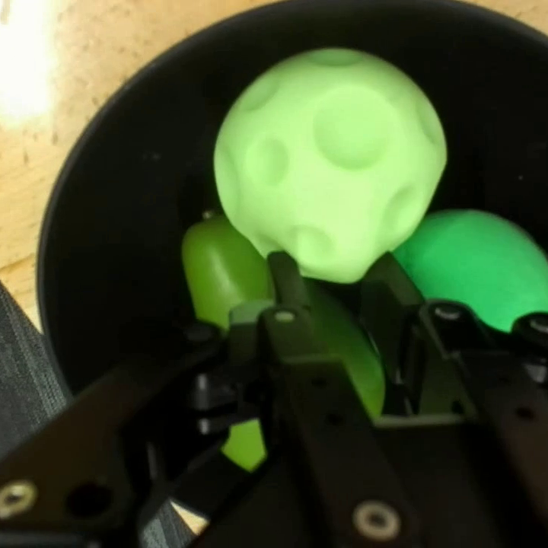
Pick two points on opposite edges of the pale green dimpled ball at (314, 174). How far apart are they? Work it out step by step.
Physical size ≈ 6.4 cm
Opposite edges: (249, 240), (410, 79)
Size in pixels = √((410 - 249)² + (240 - 79)²) = 228 px
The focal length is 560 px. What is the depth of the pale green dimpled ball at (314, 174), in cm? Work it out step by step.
Depth = focal length × physical size / size in pixels = 560 × 6.4 / 228 = 15.7 cm
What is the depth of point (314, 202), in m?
0.150
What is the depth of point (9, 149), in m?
0.222
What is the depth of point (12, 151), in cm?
22.3
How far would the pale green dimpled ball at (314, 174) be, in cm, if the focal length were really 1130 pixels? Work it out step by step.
Depth = focal length × physical size / size in pixels = 1130 × 6.4 / 228 = 31.7 cm
